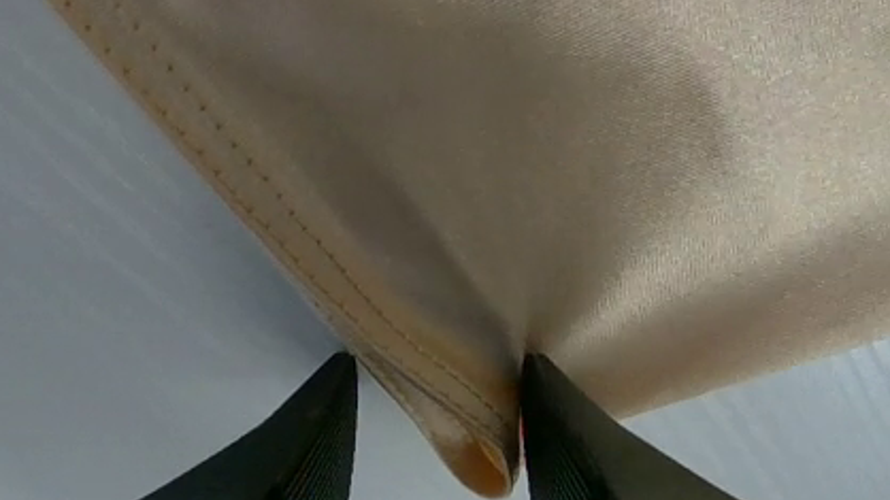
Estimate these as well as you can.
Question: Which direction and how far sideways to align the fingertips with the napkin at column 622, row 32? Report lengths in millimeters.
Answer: 26 millimeters right

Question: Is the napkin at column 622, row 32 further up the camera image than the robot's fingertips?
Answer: yes

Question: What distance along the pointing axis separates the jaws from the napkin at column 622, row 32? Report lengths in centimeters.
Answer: 1.3 centimeters

